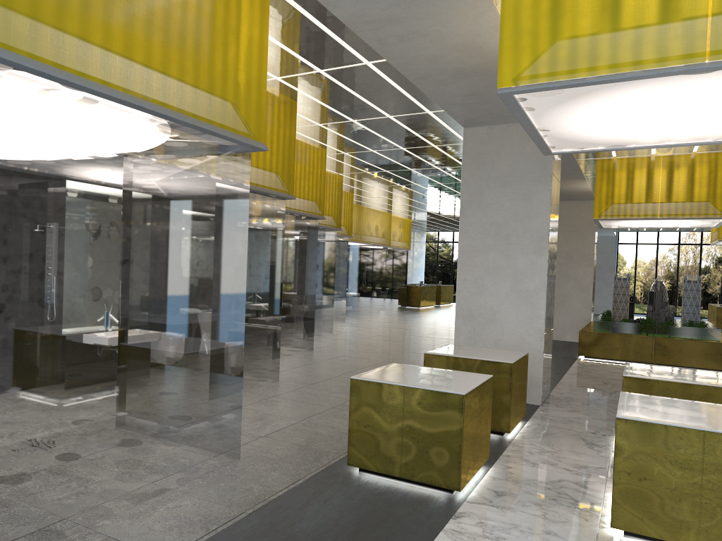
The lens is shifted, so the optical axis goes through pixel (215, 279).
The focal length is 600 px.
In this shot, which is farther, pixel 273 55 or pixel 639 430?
pixel 273 55

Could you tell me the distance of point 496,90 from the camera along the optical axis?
31.4 ft

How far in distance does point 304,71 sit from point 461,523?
306 inches

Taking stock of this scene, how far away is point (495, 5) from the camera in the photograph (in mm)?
6573

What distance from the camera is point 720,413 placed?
19.2 ft

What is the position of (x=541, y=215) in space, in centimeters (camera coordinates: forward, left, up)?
(1132, -616, 121)

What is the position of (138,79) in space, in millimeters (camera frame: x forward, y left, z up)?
(5566, 698, 1849)

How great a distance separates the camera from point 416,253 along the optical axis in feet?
161

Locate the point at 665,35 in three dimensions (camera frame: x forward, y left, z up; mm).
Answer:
(4913, -3691, 1995)

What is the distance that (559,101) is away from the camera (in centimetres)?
591

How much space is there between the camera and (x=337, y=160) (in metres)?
19.3

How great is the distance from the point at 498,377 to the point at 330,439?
8.93ft

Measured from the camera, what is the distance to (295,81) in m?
11.2

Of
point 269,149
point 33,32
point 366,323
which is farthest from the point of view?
point 366,323

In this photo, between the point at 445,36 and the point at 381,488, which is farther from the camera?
the point at 445,36

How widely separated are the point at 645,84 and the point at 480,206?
6.83 meters

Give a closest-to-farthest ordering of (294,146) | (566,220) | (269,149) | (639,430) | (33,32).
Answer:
(33,32) < (639,430) < (269,149) < (294,146) < (566,220)

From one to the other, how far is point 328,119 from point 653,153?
989cm

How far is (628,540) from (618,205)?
48.0 feet

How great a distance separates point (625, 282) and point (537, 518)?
16741 mm

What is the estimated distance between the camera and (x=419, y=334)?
23.2 metres

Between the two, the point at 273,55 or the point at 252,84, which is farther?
the point at 273,55

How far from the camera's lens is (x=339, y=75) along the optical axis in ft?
35.5
